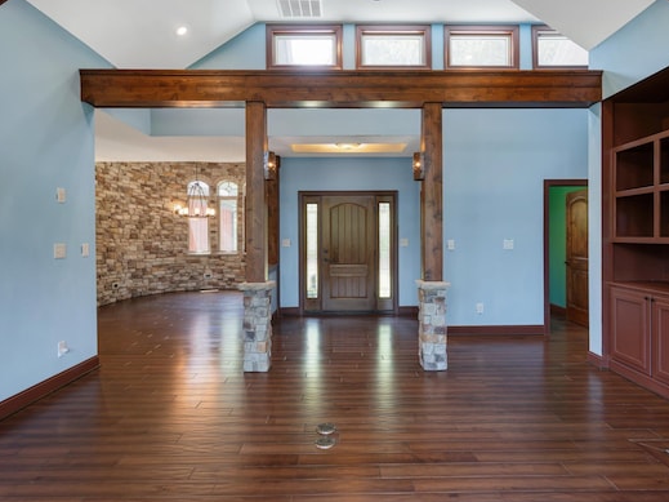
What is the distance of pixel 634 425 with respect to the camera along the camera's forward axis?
8.62 feet

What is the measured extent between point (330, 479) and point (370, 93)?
10.2 feet

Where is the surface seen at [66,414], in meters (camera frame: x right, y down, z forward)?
(-1.95, 1.19, 3.00)

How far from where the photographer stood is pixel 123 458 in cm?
238

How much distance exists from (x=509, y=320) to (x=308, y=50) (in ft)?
14.6

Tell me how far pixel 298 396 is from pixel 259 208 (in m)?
1.71

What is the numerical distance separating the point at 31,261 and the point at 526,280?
5228mm

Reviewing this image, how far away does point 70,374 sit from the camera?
12.0 ft

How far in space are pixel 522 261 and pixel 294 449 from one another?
3.91 meters

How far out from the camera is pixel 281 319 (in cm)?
636

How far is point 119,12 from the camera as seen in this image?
3.77m

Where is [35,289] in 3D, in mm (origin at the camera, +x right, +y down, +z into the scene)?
(-2389, 307, 3293)

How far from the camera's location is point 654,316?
10.3 feet

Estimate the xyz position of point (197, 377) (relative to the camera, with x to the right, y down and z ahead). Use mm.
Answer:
(-1243, 1151, 3718)

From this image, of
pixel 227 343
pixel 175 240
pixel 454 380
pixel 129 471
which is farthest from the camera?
pixel 175 240

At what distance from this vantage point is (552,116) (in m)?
4.96

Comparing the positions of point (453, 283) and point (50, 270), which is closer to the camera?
point (50, 270)

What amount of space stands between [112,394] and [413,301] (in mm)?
4428

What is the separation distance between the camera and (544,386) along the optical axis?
11.0 feet

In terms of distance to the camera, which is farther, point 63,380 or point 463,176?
point 463,176

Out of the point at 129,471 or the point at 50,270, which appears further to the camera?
the point at 50,270

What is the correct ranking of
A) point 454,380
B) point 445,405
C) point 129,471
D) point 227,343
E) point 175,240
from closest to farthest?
point 129,471, point 445,405, point 454,380, point 227,343, point 175,240

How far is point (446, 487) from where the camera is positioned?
2035 mm
